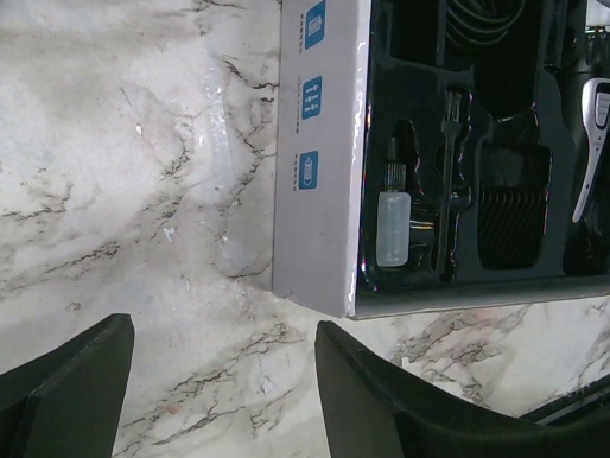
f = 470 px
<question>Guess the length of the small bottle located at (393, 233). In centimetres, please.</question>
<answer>5.0 centimeters.</answer>
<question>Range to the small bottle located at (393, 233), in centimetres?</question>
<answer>19.4 centimeters.</answer>
